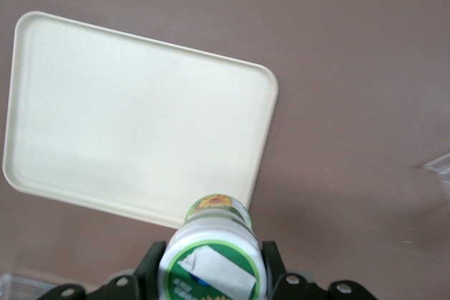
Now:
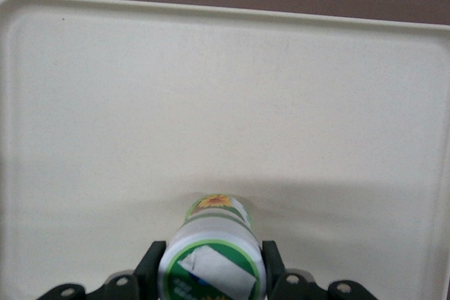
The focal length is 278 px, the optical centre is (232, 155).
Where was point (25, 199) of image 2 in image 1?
[27, 124]
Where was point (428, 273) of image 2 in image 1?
[241, 198]
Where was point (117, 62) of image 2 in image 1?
[85, 56]
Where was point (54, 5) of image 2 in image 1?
[53, 19]
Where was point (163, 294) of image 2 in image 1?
on the gripper
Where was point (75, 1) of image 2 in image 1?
[65, 19]
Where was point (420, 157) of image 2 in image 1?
[244, 134]
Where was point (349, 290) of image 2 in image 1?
on the gripper
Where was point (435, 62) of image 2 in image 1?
[257, 82]
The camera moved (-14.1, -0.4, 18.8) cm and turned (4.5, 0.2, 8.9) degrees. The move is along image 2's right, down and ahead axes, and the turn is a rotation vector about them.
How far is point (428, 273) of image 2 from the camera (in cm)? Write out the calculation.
Same point in image 1: (241, 198)
Lens distortion: small
Corrected for the turn = (241, 198) rotated by (-4.5, -0.2, -8.9) degrees = (249, 219)
Disparity in x = 249 - 428 = -179 px
Pixels from centre = 249 - 232 = 17 px
Depth = (focal length * move right - pixels from centre * move ahead) / disparity = (278 * (-14.1) - 17 * 18.8) / (-179) = (-3919.8 - 319.6) / (-179) = -4239.4 / (-179) = 23.7 cm
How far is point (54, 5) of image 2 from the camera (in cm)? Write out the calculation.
Same point in image 1: (53, 19)
Lens distortion: small
Corrected for the turn = (53, 19) rotated by (-4.5, -0.2, -8.9) degrees = (40, 73)
Disparity in y = 73 - 5 = 68 px
Pixels from centre = 73 - 155 = -82 px
Depth = (focal length * move down - pixels from centre * move ahead) / disparity = (278 * (-0.4) - (-82) * 18.8) / 68 = (-111.2 - (-1541.6)) / 68 = 1430.4 / 68 = 21.0 cm
